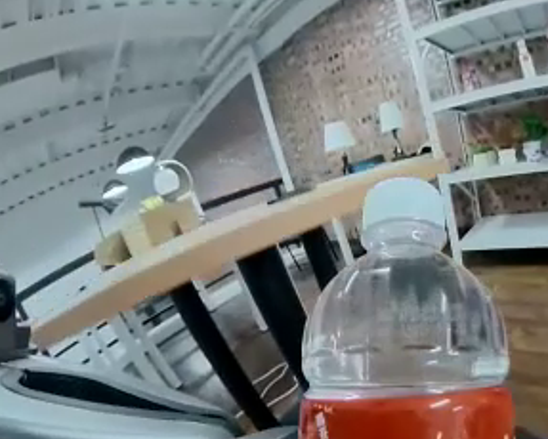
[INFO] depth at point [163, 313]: 9.7 feet
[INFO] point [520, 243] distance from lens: 3.8 feet
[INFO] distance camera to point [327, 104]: 9.5 feet
